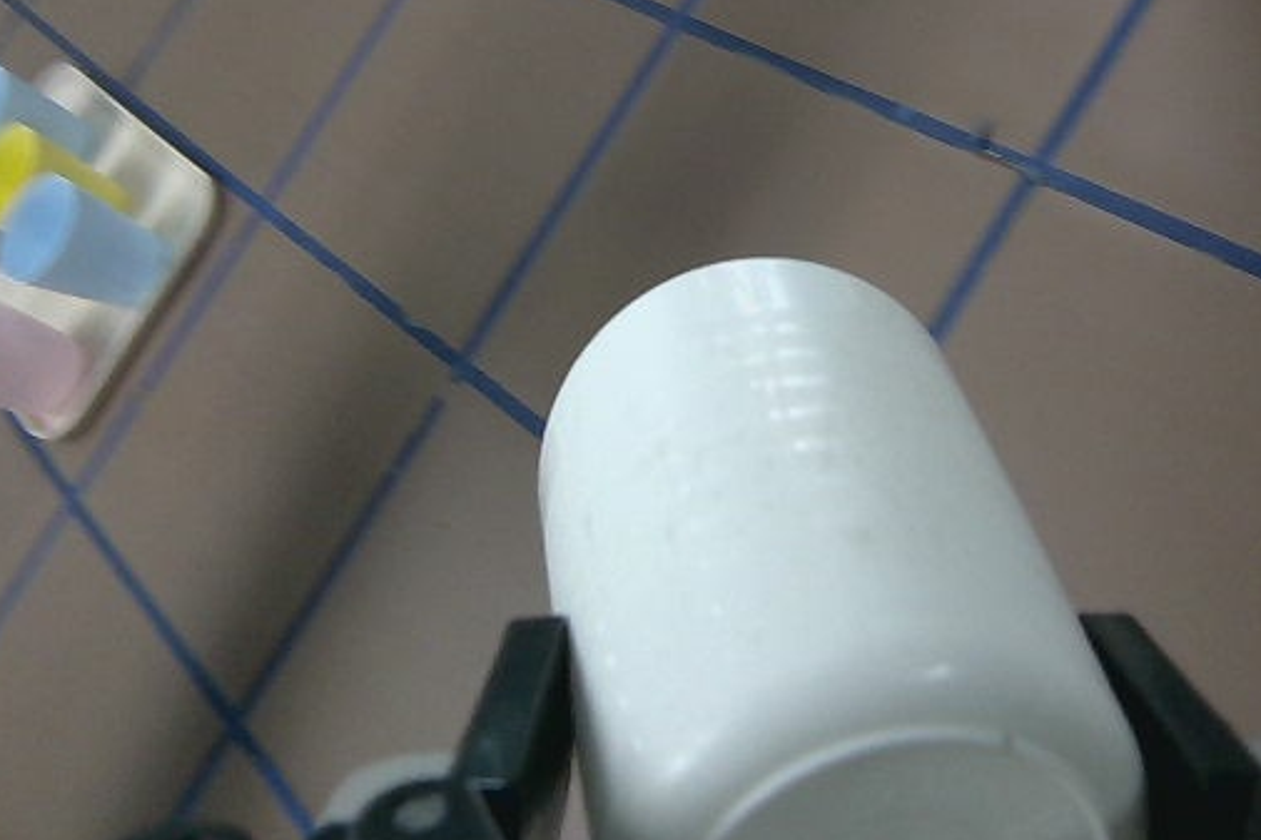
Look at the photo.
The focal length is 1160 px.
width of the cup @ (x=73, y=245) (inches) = 2.5
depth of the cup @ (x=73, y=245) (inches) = 30.0
